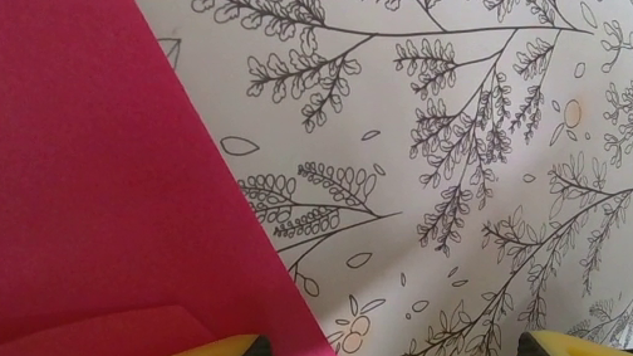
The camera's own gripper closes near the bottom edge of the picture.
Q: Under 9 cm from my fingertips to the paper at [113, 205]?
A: yep
